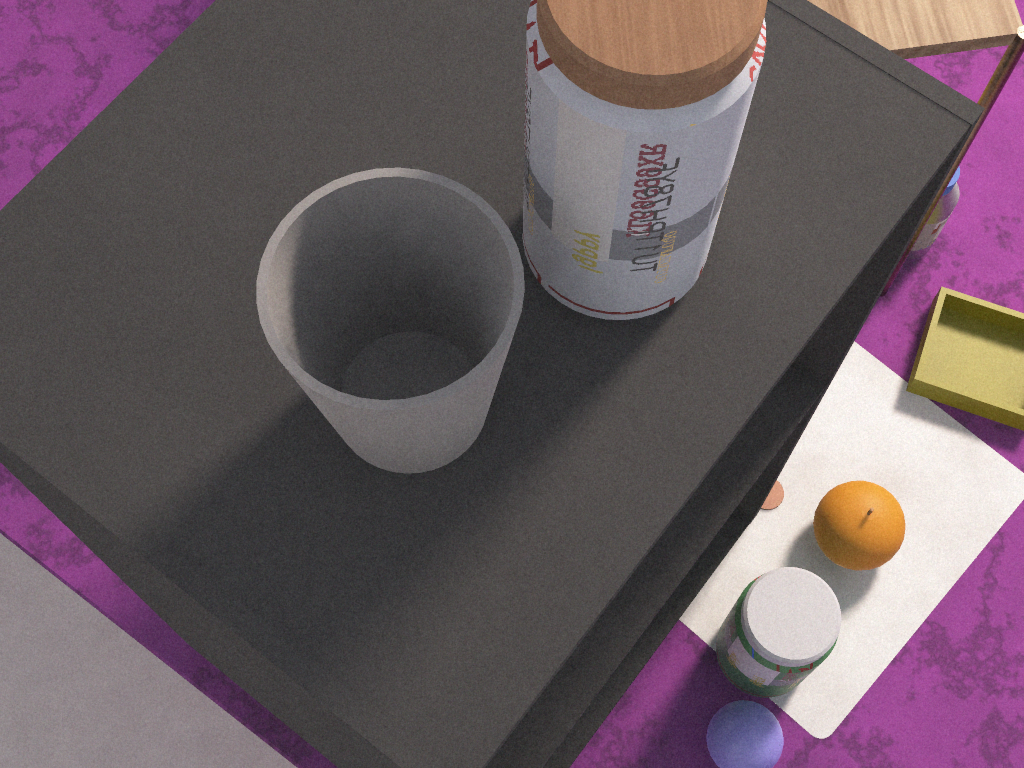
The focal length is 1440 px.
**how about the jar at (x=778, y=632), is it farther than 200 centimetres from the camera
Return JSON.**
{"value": false}

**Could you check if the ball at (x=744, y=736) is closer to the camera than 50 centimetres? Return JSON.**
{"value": false}

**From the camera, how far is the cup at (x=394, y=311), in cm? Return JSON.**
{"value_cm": 48.5}

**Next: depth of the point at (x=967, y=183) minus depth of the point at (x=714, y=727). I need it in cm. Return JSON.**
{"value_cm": 19.2}

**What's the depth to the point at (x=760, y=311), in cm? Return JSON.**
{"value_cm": 50.5}

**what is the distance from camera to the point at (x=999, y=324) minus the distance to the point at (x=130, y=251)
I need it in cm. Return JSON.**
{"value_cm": 56.5}

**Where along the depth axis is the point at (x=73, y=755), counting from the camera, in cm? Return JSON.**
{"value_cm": 187.7}

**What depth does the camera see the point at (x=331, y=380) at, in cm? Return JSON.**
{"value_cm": 47.7}

